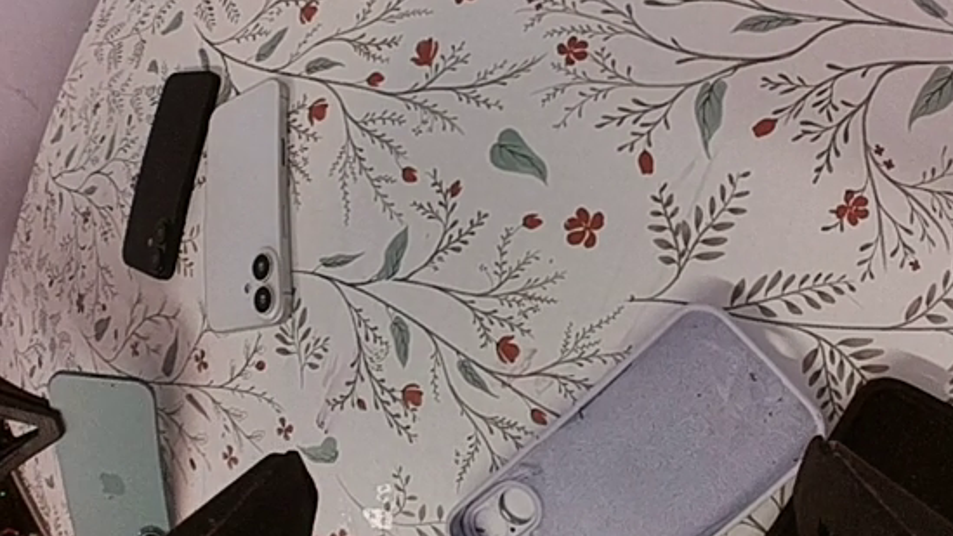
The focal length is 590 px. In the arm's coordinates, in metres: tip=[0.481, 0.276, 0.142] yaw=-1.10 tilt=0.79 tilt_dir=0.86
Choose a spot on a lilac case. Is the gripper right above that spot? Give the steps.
Lilac case: at (663, 479)
Going straight down, the gripper lands at: (674, 410)
Error right in the picture ≈ -0.005 m
Error up in the picture ≈ -0.028 m
Picture right, in the arm's axes = (cos(yaw), sin(yaw)) = (cos(-1.10), sin(-1.10)) = (0.454, -0.891)
Picture up, in the arm's axes = (-sin(yaw), cos(yaw)) = (0.891, 0.454)
Move = error right · picture right + error up · picture up = -0.005 · (0.454, -0.891) + (-0.028) · (0.891, 0.454) = (-0.027, -0.008) m
New position = tip + move = (0.481, 0.276) + (-0.027, -0.008) = (0.454, 0.268) m
Length of the move = √((-0.027)² + (-0.008)²) = 0.028 m
Lined up (within 0.02 m)? 0.028 ≥ 0.02, so no
